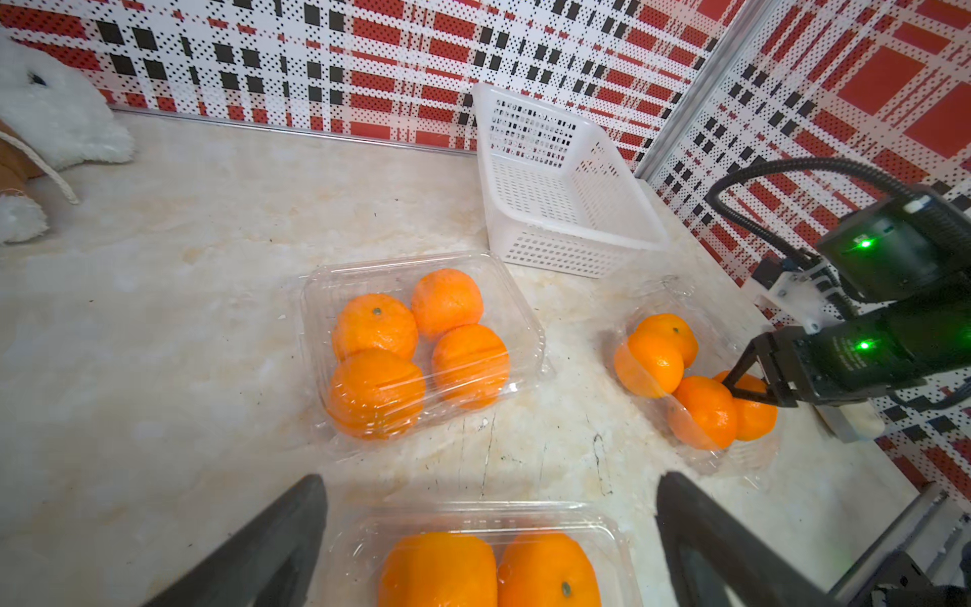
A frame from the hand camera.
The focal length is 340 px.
the orange at 440,567 is the destination; in depth from the camera, the small round bright-orange fruit at 446,298 goes closer
Along the image's vertical axis, the container at 497,521 is displaced from the small round bright-orange fruit at 446,298 in this direction: down.
In image terms, the vertical direction the small round bright-orange fruit at 446,298 must move to reach the orange at 440,567 is down.
